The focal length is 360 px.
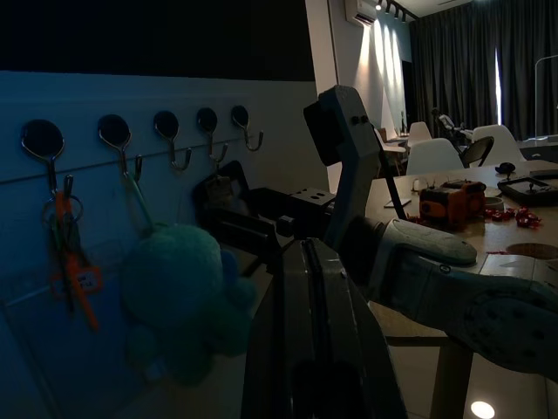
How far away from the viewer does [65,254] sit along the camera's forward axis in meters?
0.190

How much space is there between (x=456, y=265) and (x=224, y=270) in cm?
13.9

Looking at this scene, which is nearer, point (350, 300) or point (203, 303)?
point (350, 300)

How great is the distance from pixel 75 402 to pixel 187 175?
0.526 feet

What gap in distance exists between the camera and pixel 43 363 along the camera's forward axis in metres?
0.189

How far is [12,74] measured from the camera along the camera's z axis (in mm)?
182

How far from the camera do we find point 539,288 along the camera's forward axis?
17.9 cm

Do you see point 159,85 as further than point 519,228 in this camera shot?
No

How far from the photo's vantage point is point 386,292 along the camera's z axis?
0.748 feet

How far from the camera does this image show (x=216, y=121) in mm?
297

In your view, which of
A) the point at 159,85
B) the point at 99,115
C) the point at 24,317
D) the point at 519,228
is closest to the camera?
the point at 24,317

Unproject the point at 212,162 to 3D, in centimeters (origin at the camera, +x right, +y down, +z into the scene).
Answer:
(-5.8, -3.7, 29.2)

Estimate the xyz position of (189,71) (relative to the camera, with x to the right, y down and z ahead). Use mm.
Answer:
(-74, -108, 280)

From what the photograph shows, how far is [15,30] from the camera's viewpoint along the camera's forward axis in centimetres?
18.6

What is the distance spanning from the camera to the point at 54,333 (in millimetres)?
192

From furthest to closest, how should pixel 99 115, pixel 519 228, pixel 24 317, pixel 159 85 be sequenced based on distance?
pixel 519 228 > pixel 159 85 > pixel 99 115 > pixel 24 317

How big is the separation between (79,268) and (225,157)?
0.149m

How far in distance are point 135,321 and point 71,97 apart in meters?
0.137

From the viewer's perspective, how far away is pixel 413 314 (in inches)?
8.71

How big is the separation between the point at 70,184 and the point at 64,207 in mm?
13

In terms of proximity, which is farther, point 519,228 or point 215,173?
point 519,228

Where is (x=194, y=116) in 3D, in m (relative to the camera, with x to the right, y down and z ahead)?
(-0.070, -0.072, 0.279)
